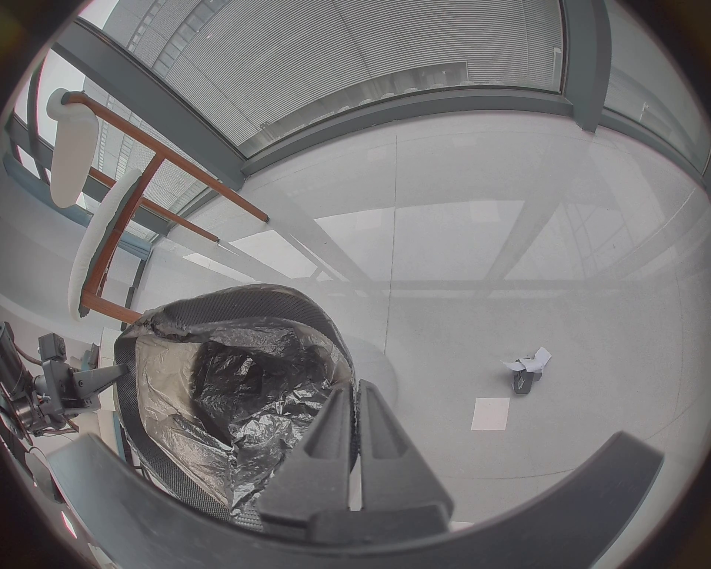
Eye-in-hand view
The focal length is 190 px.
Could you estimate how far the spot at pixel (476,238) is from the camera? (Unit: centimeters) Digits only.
30

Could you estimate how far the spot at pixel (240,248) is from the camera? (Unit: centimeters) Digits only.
57

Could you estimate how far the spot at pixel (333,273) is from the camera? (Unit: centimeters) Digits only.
40

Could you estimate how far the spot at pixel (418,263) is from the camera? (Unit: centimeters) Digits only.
33

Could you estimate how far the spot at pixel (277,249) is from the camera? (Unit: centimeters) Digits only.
49

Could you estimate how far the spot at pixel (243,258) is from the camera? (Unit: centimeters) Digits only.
55

